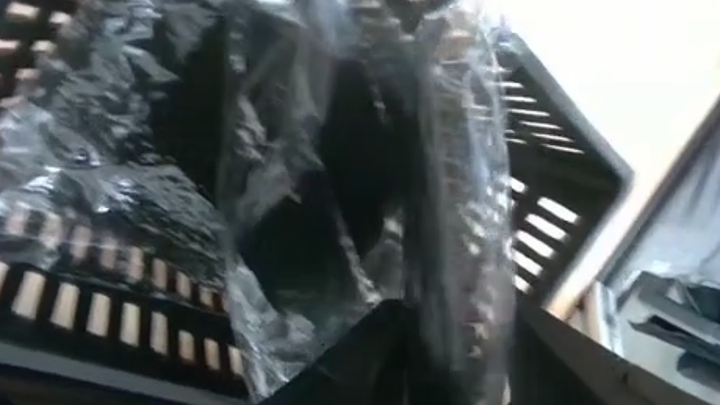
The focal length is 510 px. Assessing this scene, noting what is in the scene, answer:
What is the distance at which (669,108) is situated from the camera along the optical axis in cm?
22.6

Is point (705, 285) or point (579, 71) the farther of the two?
point (705, 285)

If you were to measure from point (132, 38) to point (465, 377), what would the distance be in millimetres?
90

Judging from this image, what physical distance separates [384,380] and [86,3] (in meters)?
0.085

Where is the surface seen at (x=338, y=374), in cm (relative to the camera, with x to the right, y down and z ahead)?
(-0.3, 2.4, 6.9)

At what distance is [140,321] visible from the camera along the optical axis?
12.5 centimetres

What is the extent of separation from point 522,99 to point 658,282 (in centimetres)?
103.9

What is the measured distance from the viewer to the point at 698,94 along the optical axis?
231 mm

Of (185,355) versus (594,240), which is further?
(594,240)

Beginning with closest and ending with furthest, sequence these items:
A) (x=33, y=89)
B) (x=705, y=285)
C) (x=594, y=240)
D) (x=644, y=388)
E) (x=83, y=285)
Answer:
(x=644, y=388) → (x=33, y=89) → (x=83, y=285) → (x=594, y=240) → (x=705, y=285)

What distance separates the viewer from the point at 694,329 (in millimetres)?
877

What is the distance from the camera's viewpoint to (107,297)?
4.89 inches

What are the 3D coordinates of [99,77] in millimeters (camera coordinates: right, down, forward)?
(-51, -24, 106)

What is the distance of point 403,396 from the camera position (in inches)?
3.55

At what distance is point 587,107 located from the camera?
8.11 inches

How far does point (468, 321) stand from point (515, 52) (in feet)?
0.231

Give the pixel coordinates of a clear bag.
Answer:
[381, 180]

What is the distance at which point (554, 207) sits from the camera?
163mm
